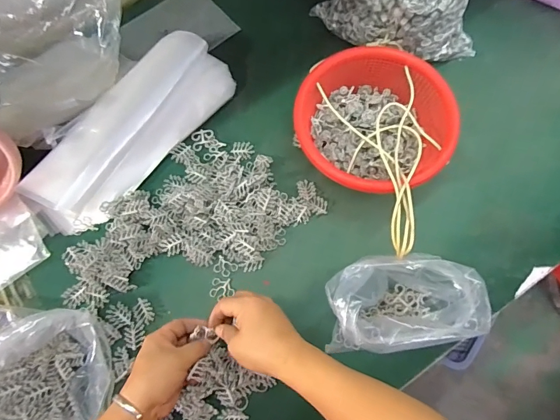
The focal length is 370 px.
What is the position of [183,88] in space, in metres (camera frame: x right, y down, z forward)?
(-0.154, -0.196, 0.604)

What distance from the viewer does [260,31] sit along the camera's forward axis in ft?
2.222

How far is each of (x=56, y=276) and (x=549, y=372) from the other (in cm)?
129.1

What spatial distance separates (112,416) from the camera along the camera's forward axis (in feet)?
1.199

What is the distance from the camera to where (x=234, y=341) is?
1.277 ft

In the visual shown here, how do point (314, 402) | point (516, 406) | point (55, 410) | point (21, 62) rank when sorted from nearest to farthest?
point (314, 402) → point (55, 410) → point (21, 62) → point (516, 406)

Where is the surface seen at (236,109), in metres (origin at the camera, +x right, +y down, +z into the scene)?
(-0.073, -0.168, 0.630)

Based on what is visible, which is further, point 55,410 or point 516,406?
point 516,406

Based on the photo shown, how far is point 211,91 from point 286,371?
0.450 metres

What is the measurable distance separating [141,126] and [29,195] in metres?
0.185

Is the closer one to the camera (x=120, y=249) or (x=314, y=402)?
(x=314, y=402)

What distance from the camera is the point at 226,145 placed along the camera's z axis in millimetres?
611

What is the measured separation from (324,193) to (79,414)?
444mm

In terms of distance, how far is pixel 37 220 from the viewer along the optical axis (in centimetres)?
56.8

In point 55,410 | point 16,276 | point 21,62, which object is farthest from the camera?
point 21,62

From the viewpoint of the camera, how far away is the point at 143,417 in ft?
1.226

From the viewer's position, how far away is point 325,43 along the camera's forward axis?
2.188 feet

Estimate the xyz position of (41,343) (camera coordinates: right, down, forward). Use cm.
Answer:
(-30.3, 16.9, 48.1)

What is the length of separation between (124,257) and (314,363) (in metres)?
0.332

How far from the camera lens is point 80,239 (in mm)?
562

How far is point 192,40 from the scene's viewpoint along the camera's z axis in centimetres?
60.3

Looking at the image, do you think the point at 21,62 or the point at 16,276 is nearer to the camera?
the point at 16,276

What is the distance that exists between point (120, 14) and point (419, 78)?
49.1 centimetres
